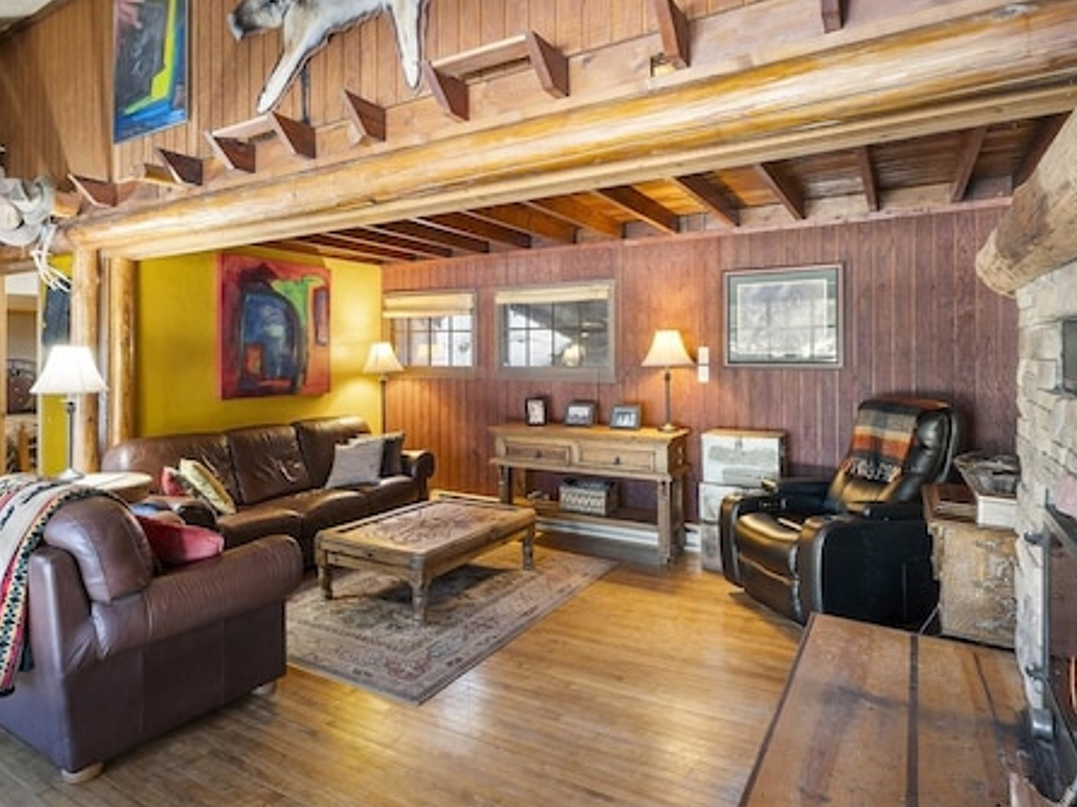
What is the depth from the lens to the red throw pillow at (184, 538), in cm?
261.7
